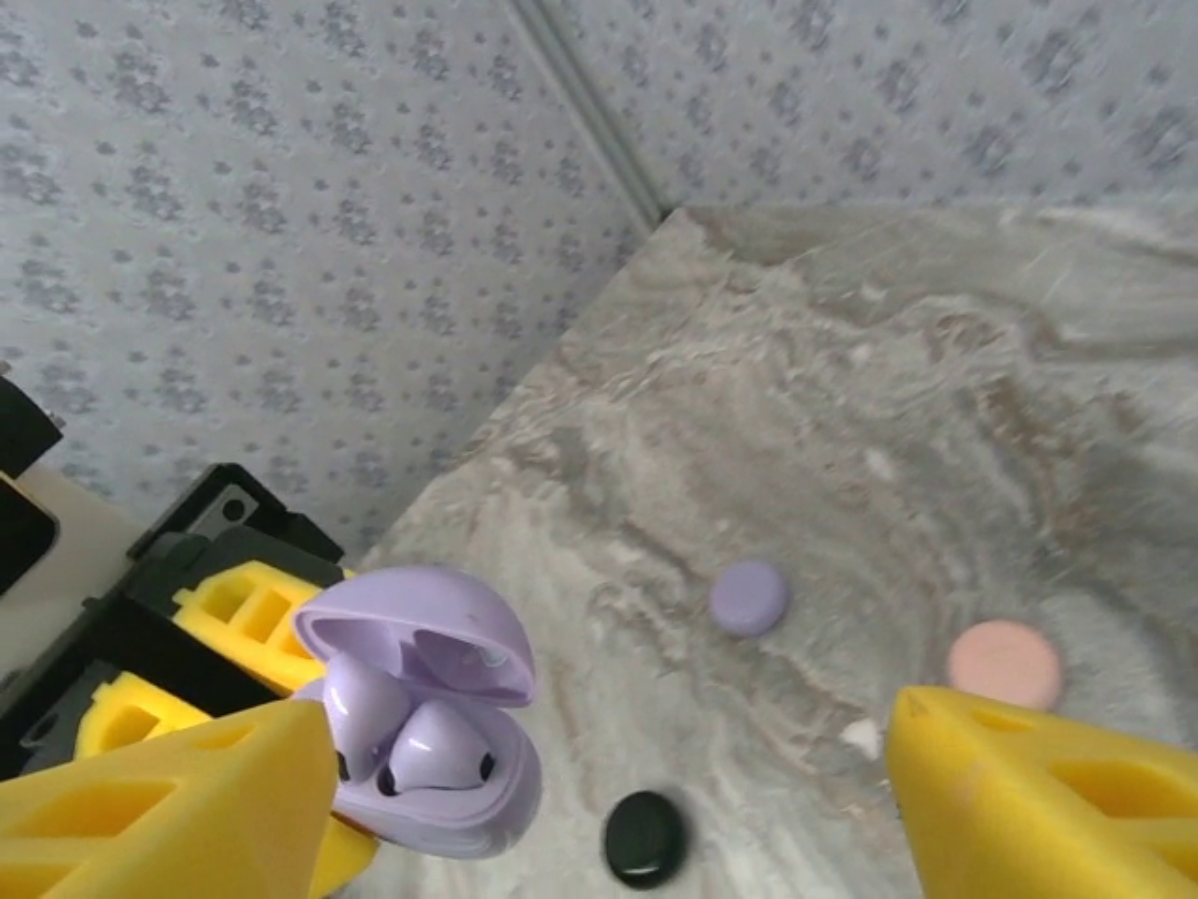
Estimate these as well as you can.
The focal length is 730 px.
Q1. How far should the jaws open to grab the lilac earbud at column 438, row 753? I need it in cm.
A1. 1.5

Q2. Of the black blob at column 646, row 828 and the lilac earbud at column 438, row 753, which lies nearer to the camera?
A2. lilac earbud

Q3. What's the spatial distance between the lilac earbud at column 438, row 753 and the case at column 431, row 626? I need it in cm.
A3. 2.0

